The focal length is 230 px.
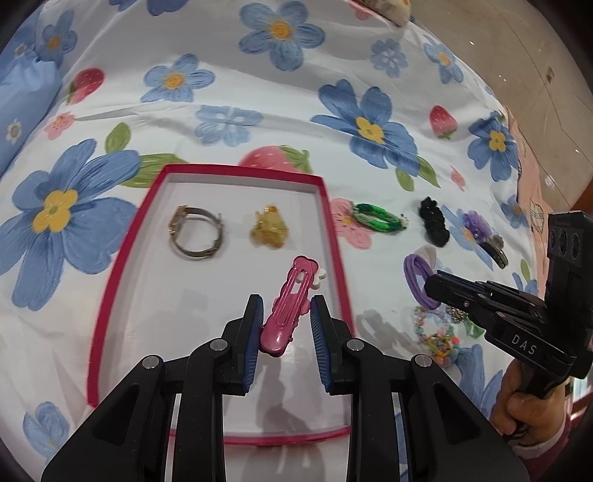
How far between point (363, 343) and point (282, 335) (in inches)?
1.69

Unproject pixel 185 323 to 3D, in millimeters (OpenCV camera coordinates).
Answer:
(-87, 68, 175)

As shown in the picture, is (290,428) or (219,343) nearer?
(219,343)

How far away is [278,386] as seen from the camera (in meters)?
0.159

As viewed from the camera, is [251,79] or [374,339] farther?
[251,79]

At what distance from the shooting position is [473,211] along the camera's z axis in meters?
0.383

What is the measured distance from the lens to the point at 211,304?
0.192 metres

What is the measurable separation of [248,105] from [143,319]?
0.379 metres

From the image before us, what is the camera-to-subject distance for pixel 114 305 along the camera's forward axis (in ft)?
0.513

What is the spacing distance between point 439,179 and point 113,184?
652mm

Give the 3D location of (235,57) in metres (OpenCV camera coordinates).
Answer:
(-0.097, -0.362, 0.326)

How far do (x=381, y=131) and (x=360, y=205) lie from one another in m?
0.292

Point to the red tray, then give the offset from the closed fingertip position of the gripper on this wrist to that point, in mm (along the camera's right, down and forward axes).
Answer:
[334, 237], offset (50, -42, 102)

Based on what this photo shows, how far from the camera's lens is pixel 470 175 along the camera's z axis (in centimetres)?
51.6

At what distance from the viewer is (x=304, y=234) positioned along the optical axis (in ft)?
0.859

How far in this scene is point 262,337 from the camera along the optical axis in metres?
0.106

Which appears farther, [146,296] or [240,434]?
[146,296]

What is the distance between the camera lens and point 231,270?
21.7 cm
